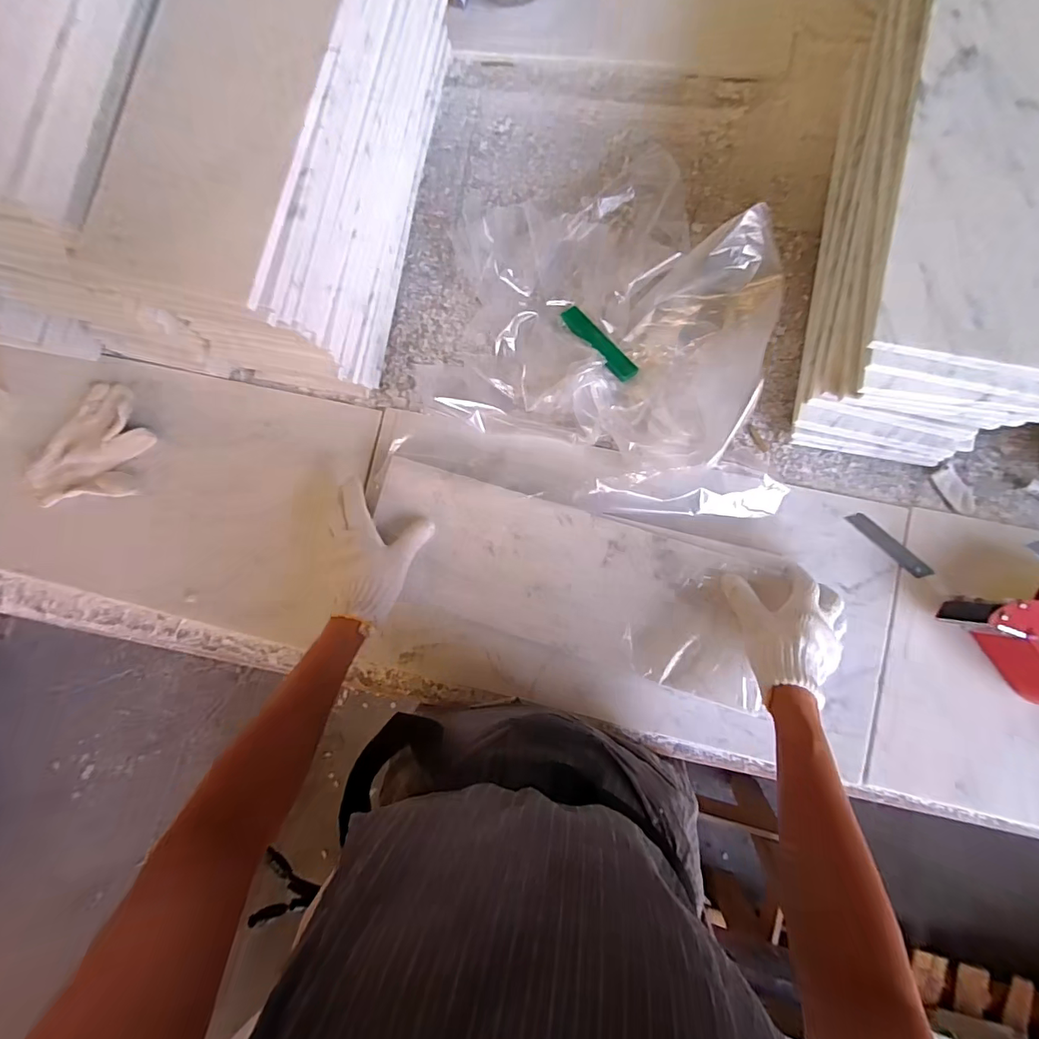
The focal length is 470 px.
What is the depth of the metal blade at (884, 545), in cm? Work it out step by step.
Edge pixels: (851, 514), (927, 577)
Physical span ~ 10.6 cm
Span in the image = sqrt((927 - 851)**2 + (577 - 514)**2) = 99 px
Distance from the camera = focal length * physical span / span in the image = 470 * 10.6 / 99 = 50.3 cm
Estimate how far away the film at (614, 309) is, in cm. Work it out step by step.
Edge pixels: (416, 366), (764, 366)
Physical span ~ 37.9 cm
Span in the image = 764 - 416 = 348 px
Distance from the camera = focal length * physical span / span in the image = 470 * 37.9 / 348 = 51.2 cm
